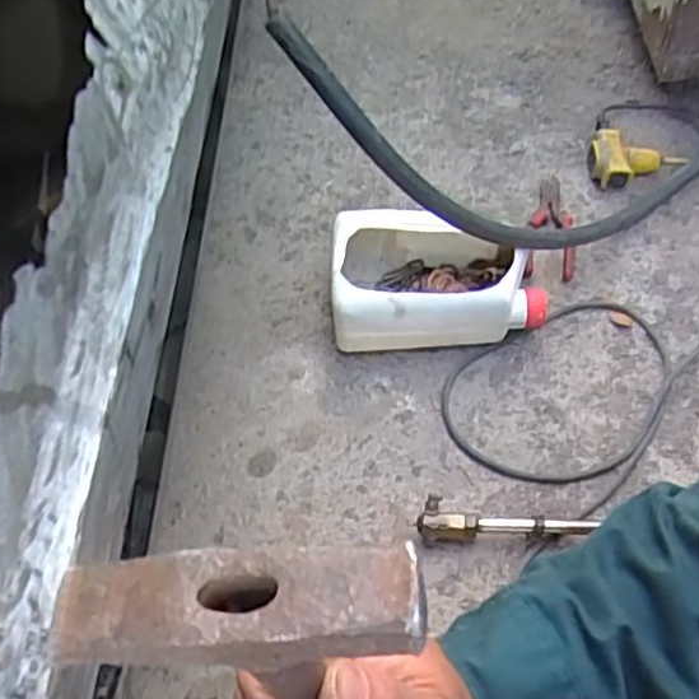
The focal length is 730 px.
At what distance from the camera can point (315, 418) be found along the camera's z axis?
31.10 inches

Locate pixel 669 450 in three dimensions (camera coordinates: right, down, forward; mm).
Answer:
(328, 103, 728)

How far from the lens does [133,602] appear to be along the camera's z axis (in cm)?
18.8

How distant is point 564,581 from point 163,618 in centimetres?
22.8

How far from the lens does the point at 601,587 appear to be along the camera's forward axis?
334 mm

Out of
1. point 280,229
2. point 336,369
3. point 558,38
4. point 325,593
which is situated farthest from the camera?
point 558,38

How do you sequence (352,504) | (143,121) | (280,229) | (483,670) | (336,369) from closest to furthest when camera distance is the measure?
(483,670)
(143,121)
(352,504)
(336,369)
(280,229)

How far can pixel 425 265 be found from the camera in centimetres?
88.4

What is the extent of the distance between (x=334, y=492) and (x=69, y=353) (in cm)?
49.1

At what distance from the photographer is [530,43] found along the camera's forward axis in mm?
1152

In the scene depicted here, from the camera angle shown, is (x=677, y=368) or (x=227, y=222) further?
(x=227, y=222)

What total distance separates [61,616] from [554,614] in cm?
22.5

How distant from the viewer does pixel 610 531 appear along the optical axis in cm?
35.8

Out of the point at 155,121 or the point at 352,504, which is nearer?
the point at 155,121

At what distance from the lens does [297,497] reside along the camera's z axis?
737 mm

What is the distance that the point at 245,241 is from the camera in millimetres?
963

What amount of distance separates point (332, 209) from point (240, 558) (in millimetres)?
821

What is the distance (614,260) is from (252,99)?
0.601m

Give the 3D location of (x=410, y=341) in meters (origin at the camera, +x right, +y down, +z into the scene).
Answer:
(0.069, -0.008, 0.812)

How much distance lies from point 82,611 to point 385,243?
0.704 meters

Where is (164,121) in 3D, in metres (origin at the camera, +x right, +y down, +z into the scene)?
(-0.091, -0.113, 0.377)

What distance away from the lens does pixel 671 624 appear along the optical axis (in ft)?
1.052

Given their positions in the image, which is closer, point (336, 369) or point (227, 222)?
point (336, 369)
